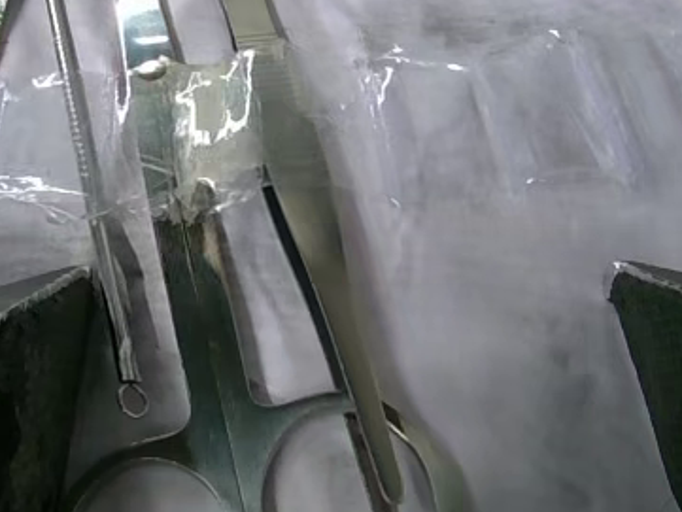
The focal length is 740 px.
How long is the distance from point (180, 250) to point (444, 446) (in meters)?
0.043

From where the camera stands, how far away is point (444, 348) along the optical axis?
97mm

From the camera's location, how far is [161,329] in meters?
0.096

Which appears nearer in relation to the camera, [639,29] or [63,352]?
[63,352]

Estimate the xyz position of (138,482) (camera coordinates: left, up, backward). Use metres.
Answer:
(0.024, -0.027, -0.086)

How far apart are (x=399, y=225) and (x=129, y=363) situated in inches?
1.62

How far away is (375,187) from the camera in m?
0.108

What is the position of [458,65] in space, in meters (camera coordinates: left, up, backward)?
(-0.019, 0.031, -0.122)

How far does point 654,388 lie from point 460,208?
3.4cm

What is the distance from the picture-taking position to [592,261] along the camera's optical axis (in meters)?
0.106

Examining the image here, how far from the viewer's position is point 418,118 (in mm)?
115

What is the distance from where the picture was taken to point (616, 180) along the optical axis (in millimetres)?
112

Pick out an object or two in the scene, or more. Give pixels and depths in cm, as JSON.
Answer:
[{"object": "thin probe", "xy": [84, 176], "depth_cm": 10.6}]

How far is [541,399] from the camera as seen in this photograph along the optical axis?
9.4 centimetres

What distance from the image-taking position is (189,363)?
94 mm

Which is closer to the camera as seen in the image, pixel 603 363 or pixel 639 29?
pixel 603 363
